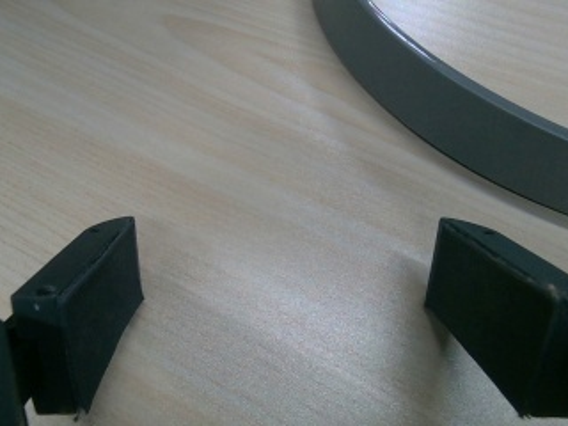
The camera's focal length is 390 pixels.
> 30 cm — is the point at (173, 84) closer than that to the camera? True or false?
true
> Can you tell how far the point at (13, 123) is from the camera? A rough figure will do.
approx. 13 cm
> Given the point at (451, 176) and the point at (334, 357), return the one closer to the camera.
the point at (334, 357)
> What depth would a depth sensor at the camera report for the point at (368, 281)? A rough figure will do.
approx. 11 cm
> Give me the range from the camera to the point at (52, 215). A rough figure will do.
approx. 11 cm
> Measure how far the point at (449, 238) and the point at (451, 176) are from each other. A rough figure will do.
approx. 5 cm
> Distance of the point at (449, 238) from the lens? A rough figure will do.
approx. 8 cm
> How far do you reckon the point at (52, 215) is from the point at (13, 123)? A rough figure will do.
approx. 4 cm
